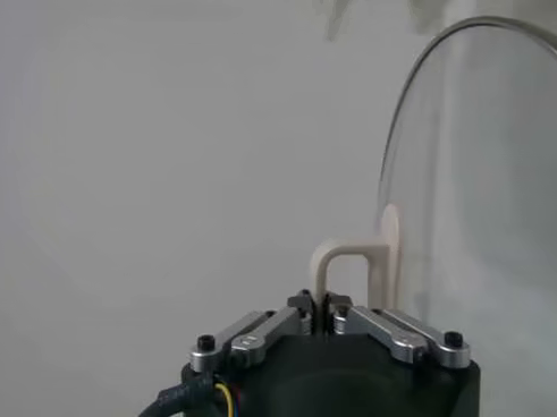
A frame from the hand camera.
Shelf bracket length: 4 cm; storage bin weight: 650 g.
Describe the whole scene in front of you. A clear, rounded object with a grey rim and a white handle stands on the right, with the gripper's metal jaws at the handle. Behind it is a plain, pale grey background. A dark cable and a yellow wire show near the bottom of the view.
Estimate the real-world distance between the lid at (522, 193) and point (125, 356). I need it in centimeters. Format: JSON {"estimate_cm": 57.3}
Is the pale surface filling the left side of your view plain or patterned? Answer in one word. Plain
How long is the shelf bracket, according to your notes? 4 cm
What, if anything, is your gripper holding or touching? My gripper's fingers are closed on a white, loop-shaped handle.
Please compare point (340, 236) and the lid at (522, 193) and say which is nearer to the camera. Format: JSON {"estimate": "lid at (522, 193)"}
